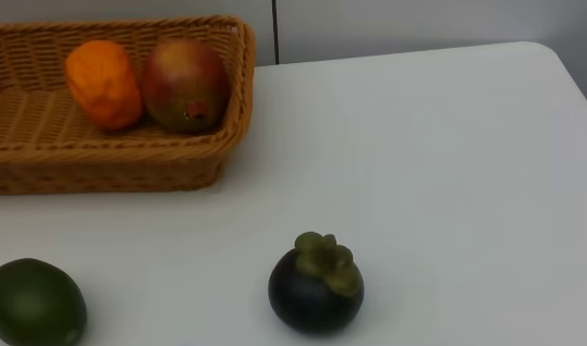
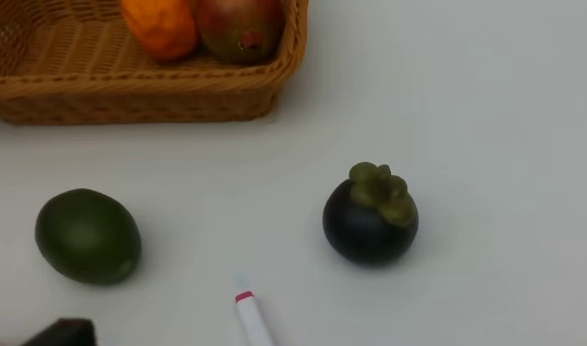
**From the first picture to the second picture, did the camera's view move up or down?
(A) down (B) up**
A

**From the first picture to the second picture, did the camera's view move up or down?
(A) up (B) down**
B

